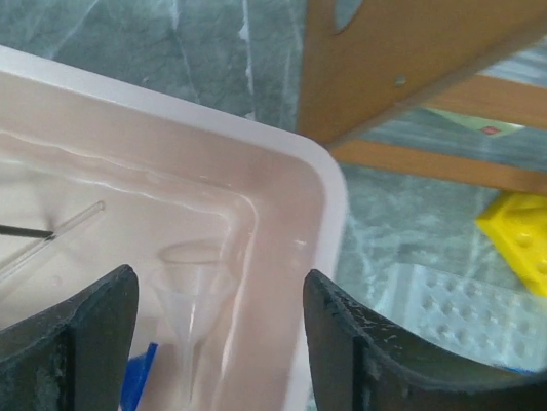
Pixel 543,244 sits 41.2 cm from the camera.
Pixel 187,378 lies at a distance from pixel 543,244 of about 33.1 cm.
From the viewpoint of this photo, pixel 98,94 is 19.2 cm away.
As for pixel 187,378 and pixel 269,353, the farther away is pixel 187,378.
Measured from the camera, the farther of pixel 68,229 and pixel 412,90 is pixel 68,229.
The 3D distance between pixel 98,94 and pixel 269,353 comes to 15.3 cm.
